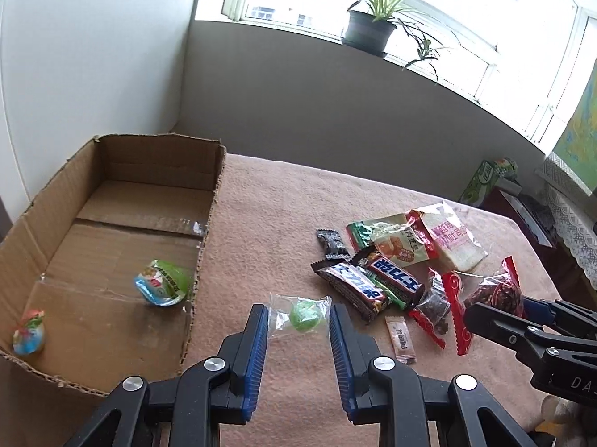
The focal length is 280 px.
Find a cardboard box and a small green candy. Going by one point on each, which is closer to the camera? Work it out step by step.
Cardboard box: pixel (131, 201), depth ≈ 26.2 cm
Small green candy: pixel (305, 316), depth ≈ 12.4 cm
Compare the depths: 12.4 < 26.2
Closer to the camera: small green candy
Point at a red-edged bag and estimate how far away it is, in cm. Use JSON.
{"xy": [498, 290], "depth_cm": 14.2}
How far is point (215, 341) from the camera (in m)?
0.189
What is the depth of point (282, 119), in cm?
76.2
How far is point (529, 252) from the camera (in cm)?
43.7
